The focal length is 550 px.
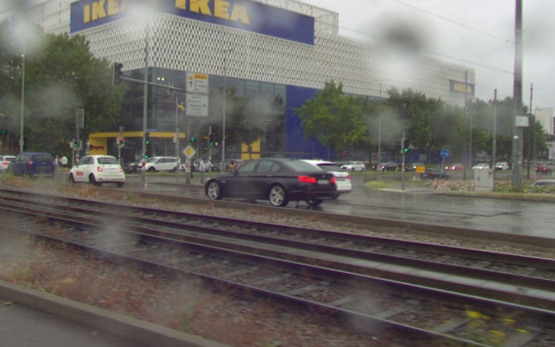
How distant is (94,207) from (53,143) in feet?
179

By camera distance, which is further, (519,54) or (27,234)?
(519,54)

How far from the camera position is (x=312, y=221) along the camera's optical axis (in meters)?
13.6

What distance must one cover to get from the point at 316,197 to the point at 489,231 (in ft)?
18.2

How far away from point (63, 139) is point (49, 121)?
2.75 m

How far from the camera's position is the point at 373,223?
500 inches

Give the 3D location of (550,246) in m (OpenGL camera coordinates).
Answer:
(4.74, -1.22, -10.08)

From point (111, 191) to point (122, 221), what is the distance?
8.28 meters

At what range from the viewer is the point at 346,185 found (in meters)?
16.1

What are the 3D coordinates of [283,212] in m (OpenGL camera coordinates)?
(0.13, -1.00, -14.65)

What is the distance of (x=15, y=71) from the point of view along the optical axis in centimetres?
7432

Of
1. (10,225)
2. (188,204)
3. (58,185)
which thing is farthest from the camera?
(58,185)

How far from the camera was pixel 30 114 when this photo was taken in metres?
63.8

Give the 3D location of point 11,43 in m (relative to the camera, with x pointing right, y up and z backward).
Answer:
(-37.19, 17.55, -74.28)

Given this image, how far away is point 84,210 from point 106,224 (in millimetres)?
5434

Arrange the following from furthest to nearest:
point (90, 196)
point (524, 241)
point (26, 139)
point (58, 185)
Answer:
point (26, 139), point (58, 185), point (90, 196), point (524, 241)

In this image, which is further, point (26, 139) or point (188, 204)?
point (26, 139)

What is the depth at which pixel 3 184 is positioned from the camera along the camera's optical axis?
27.5m

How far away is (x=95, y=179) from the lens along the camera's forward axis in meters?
25.7

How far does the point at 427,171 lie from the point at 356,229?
45.6m

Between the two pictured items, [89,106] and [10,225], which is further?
[89,106]

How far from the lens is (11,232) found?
11.1m

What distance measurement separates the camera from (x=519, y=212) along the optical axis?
96.1 feet
